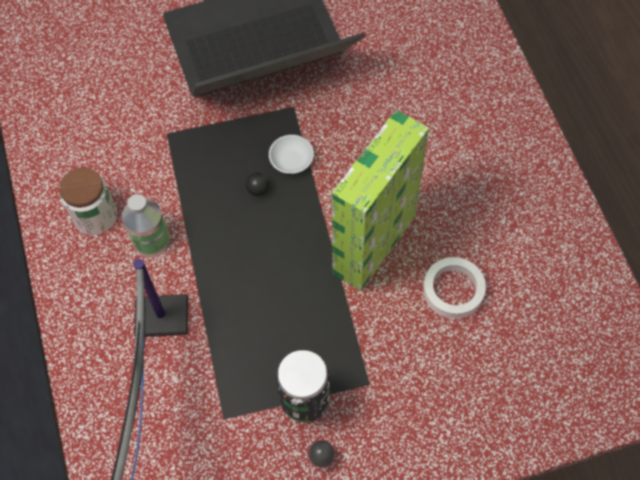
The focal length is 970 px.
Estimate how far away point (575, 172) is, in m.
1.777
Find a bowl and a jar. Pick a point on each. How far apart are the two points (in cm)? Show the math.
Bowl: at (291, 154), depth: about 179.9 cm
Jar: at (87, 201), depth: about 163.5 cm
Offset across the image: about 35.3 cm
Depth offset = 179.9 - 163.5 = 16.4 cm
Total distance = sqrt(offset across the image^2 + depth offset^2) = sqrt(35.3^2 + 16.4^2) = 38.9 cm
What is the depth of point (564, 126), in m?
2.617
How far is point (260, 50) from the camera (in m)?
1.896
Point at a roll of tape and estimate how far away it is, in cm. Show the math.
Pixel: (462, 268)
Opposite edges: (425, 278), (482, 297)
Apparent size = sqrt((482 - 425)^2 + (297 - 278)^2) = 60 px
Physical size: about 10.1 cm
Depth = focal length * physical size / apparent size = 970 * 10.1 / 60 = 163.3 cm
